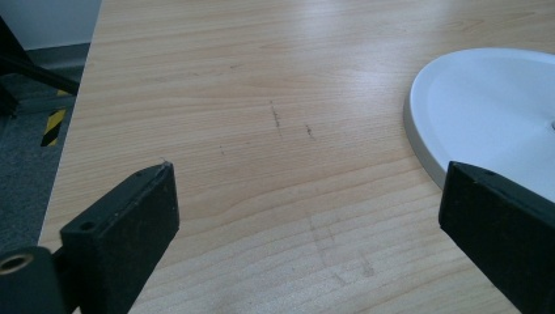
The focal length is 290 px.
> Can you tell if point <83, 25> is closer to the camera than point <331, 49>? Answer in JSON.
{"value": false}
> depth of point <237, 267>
Measure in mm. No need to be exact. Answer in JSON.
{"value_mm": 148}
> From this vantage point, how far off is point <147, 73>, in mm? No need to be exact. Answer in JSON.
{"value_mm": 250}
> At what distance from the camera does point <5, 215> appear, in mm? No need to be exact. Answer in JSON.
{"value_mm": 825}
